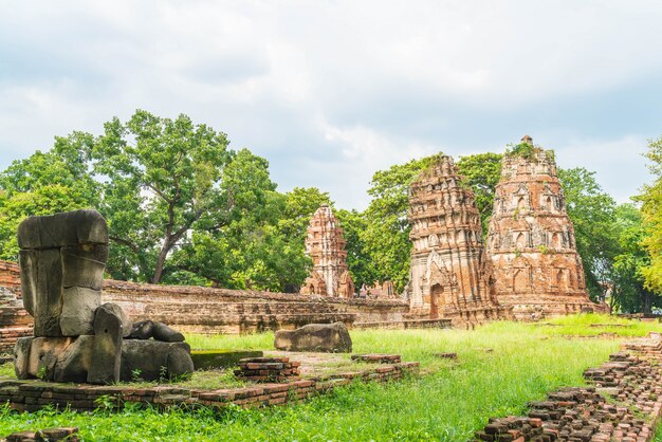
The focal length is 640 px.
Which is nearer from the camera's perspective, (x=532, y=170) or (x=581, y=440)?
(x=581, y=440)

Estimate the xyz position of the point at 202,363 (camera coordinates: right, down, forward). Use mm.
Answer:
(-1660, 1837, 8305)

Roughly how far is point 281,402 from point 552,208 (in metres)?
32.1

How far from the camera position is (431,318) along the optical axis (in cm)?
2486

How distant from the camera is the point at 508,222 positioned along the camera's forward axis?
35.8 metres

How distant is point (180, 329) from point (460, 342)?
6533mm

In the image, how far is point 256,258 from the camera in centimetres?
2573

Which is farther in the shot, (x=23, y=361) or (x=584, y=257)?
(x=584, y=257)

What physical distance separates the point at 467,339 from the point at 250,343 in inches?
226

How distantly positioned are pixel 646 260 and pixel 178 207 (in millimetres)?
30294

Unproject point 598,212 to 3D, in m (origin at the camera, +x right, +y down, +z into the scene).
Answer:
(17.77, -0.60, 42.78)

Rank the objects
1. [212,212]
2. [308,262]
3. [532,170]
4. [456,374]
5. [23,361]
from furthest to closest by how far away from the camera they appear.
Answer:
[532,170]
[308,262]
[212,212]
[456,374]
[23,361]

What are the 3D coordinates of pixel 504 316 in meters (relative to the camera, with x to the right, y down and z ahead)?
(7.20, 3.96, 26.61)

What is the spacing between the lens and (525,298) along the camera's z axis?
35.0 metres

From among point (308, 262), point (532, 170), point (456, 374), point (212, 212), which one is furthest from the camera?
point (532, 170)

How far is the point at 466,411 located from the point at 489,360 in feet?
17.0

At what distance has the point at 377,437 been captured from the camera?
5035 millimetres

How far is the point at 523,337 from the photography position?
17484 millimetres

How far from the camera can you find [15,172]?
82.0ft

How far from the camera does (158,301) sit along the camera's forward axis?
17828 mm

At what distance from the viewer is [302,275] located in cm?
2931

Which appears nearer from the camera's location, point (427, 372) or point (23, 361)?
point (23, 361)

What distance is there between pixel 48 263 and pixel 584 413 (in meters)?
6.27
